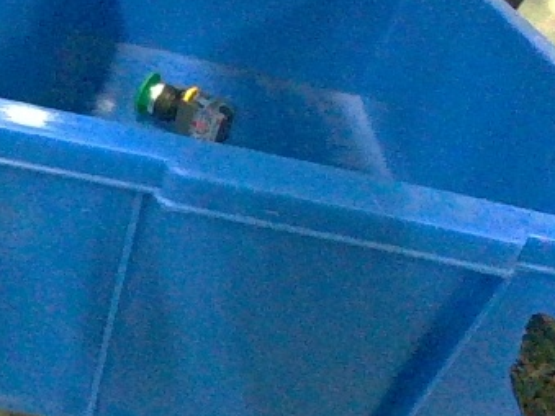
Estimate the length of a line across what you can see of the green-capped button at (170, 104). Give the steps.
Actual span ≈ 8.1 cm
Edge pixels: (138, 93), (230, 124)
Span in the image = √((230 − 138)² + (124 − 93)²) = 97 px
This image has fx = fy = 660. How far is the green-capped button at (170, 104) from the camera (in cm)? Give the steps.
Depth = focal length × actual span ÷ span in the image = 660 × 8.1 ÷ 97 = 55.1 cm
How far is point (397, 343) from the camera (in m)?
0.259
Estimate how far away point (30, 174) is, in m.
0.221
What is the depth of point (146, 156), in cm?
20.6
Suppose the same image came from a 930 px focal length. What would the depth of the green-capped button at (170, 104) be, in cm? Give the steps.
Depth = focal length × actual span ÷ span in the image = 930 × 8.1 ÷ 97 = 77.7 cm
